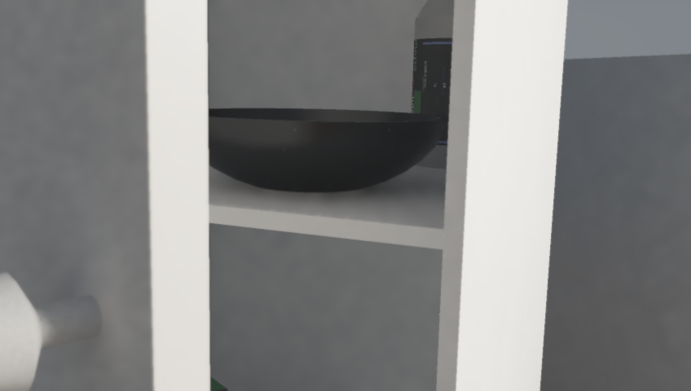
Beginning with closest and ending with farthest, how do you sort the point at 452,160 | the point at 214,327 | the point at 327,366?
the point at 452,160 < the point at 327,366 < the point at 214,327

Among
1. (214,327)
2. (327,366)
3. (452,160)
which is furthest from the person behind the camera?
(214,327)

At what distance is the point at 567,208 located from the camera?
4.337ft

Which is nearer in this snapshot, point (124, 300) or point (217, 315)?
point (124, 300)

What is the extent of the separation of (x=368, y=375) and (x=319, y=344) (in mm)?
53

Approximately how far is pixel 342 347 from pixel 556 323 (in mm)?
852

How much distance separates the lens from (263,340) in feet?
2.17

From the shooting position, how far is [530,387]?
0.50 metres

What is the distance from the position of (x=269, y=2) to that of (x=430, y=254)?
0.847ft

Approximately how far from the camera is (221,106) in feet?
2.11

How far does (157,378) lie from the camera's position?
151mm

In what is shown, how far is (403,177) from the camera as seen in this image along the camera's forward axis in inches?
15.86

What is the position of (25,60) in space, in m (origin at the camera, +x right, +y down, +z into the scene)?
(-0.084, -0.036, 0.185)

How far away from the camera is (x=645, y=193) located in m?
1.12

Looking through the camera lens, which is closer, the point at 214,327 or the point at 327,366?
the point at 327,366

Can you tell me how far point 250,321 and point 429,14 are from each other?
35.0 cm

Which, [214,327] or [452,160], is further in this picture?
[214,327]

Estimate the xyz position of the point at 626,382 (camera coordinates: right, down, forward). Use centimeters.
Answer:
(46.8, 31.2, 117.2)

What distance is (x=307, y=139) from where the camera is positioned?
0.983ft

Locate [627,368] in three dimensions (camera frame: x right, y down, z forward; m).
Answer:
(0.469, 0.287, 1.168)

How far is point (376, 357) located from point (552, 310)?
854 mm

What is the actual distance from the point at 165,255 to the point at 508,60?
0.21 meters

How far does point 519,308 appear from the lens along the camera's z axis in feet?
1.36
